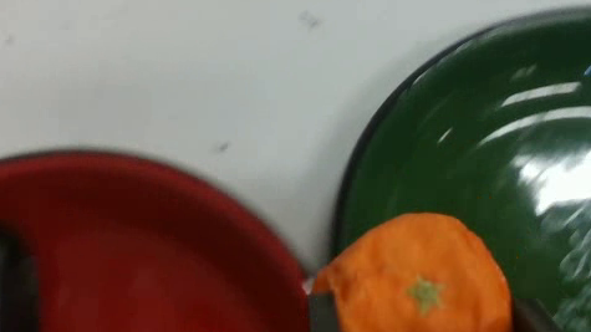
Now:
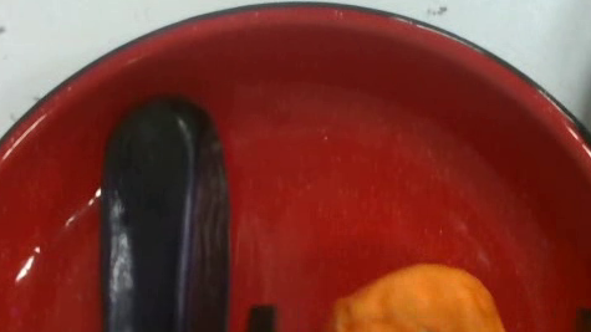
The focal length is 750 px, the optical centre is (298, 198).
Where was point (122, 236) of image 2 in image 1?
out of view
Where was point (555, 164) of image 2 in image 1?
[284, 290]
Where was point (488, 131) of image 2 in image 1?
[242, 258]
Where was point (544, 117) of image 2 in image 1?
[275, 254]
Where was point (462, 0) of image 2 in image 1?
[242, 139]
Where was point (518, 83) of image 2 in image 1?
[258, 226]
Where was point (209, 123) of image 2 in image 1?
[19, 247]
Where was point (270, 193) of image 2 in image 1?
[75, 299]
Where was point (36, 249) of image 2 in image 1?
out of view
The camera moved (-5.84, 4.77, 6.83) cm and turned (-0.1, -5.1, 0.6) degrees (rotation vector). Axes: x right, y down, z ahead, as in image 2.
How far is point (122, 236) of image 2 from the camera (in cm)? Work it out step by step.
In image 1: out of view, so can't triangulate
Estimated depth ≈ 24.1 cm
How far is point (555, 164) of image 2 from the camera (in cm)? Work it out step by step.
In image 1: (284, 290)
Lens distortion: small
Without the rotation = (284, 290) rotated by (0.1, 5.1, -0.6) degrees = (352, 289)
Shift in x = 352 - 555 = -203 px
Pixels from centre = 352 - 298 = 54 px
Depth = (focal length · move right - pixels from centre · move ahead) / shift = (750 · (-5.84) - 54 · 6.83) / (-203) = (-4380 - 368.82) / (-203) = -4748.82 / (-203) = 23.4 cm
